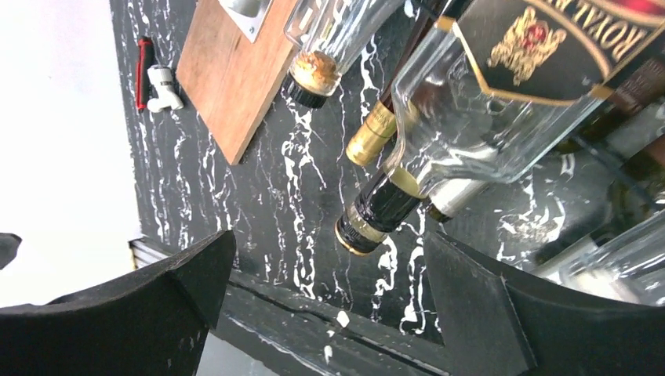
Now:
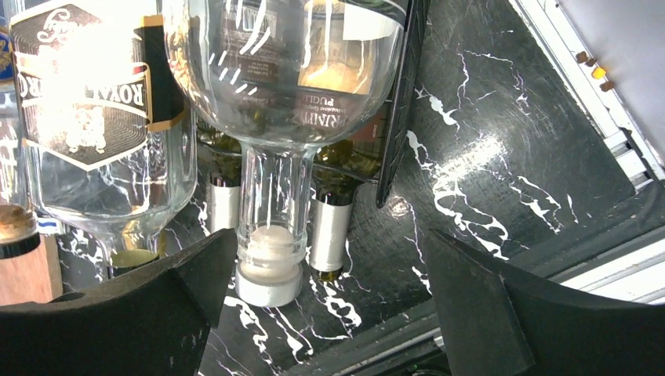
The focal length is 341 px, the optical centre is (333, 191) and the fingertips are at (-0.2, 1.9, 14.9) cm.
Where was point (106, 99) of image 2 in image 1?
[582, 27]
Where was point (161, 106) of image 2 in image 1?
[629, 70]
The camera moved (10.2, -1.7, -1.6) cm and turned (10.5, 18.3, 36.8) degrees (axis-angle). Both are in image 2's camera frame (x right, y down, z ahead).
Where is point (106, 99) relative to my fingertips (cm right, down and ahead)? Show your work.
Same point in image 1: (582, 27)
Lens distortion: small
Without the rotation = (582, 27) rotated by (-10.5, -18.3, -36.8) degrees = (339, 46)
Disparity in x = 339 - 106 = 233 px
Pixels from centre = 339 - 333 = 6 px
Depth = (focal length · move right - pixels from centre · move ahead) / disparity = (341 · 10.2 - 6 · (-1.6)) / 233 = (3478.2 - (-9.6)) / 233 = 3487.8 / 233 = 15.0 cm
Right of the camera = (x - centre x) · depth / focal length = (106 - 333) · 15.0 / 341 = -10.0 cm
Down from the camera = (y - centre y) · depth / focal length = (99 - 191) · 15.0 / 341 = -4.0 cm
From the fingertips = (right, down, depth) - fingertips = (-10.0, -4.0, 15.0) - (-0.2, 1.9, 14.9) = (-9.8, -5.9, 0.1) cm
Between the fingers? no
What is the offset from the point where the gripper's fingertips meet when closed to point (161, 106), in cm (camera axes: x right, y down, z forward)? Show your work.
Same point in image 1: (629, 70)
Lens distortion: small
Without the rotation = (629, 70) rotated by (-10.5, -18.3, -36.8) degrees = (388, 56)
Disparity in x = 388 - 161 = 227 px
Pixels from centre = 388 - 333 = 55 px
Depth = (focal length · move right - pixels from centre · move ahead) / disparity = (341 · 10.2 - 55 · (-1.6)) / 227 = (3478.2 - (-88)) / 227 = 3566.2 / 227 = 15.7 cm
Right of the camera = (x - centre x) · depth / focal length = (161 - 333) · 15.7 / 341 = -7.9 cm
Down from the camera = (y - centre y) · depth / focal length = (106 - 191) · 15.7 / 341 = -3.9 cm
From the fingertips = (right, down, depth) - fingertips = (-7.9, -3.9, 15.7) - (-0.2, 1.9, 14.9) = (-7.7, -5.8, 0.8) cm
Between the fingers? no
